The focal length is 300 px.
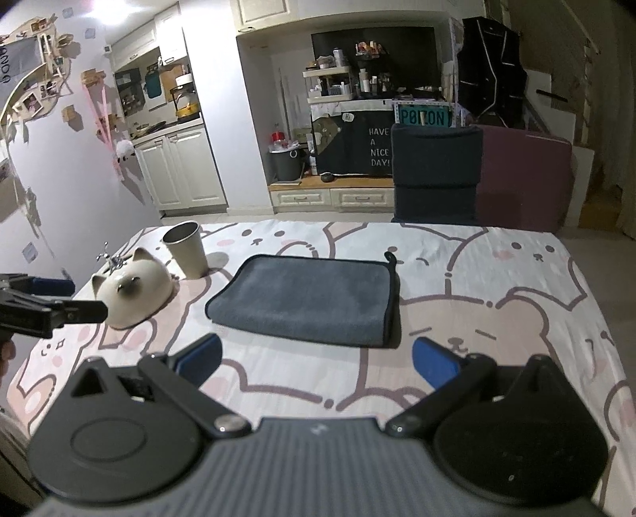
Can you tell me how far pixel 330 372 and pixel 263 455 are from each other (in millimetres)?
346

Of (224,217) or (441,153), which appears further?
(224,217)

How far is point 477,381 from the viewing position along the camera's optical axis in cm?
7.1

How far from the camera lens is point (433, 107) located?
1.62m

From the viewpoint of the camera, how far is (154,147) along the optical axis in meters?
2.25

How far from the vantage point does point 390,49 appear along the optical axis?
1708 millimetres

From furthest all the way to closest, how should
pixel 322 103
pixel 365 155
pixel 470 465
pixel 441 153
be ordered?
pixel 365 155, pixel 322 103, pixel 441 153, pixel 470 465

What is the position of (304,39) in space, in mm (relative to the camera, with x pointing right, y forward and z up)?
(-114, 1817, 1832)

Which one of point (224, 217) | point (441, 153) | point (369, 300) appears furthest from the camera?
point (224, 217)

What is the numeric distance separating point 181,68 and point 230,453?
3.07 m

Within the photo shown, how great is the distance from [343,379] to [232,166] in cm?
222.8

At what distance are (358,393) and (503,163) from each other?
177.8cm

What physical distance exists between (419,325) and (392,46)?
2.20 meters

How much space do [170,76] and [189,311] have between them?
9.317ft

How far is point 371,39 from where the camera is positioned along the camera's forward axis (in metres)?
1.69

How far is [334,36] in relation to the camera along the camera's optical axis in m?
1.73

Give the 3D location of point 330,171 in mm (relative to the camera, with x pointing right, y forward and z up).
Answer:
(94, 2178, 755)

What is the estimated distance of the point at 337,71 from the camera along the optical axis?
1687 millimetres

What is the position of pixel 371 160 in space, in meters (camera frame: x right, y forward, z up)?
(0.388, 2.033, 0.804)

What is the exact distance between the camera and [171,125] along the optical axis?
2.20 meters

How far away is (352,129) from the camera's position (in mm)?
1919

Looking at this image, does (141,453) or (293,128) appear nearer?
(141,453)

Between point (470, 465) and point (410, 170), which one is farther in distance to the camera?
point (410, 170)
